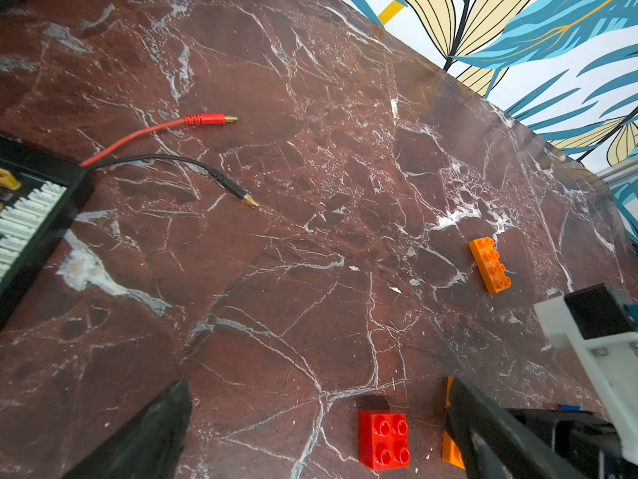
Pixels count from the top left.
From the viewpoint of this photo, point (55, 216) is 15.8 centimetres away.
Looking at point (16, 311) and point (312, 280), the one further back is point (312, 280).
From the viewpoint of this photo, point (298, 42) is 33.5 centimetres away.
Depth comparison of point (467, 386) and point (15, 155): the farther is point (15, 155).
Measured from the camera, point (35, 231) is 15.1 centimetres away.
The estimated distance from point (467, 386) to point (35, 231) is 22.4 centimetres.
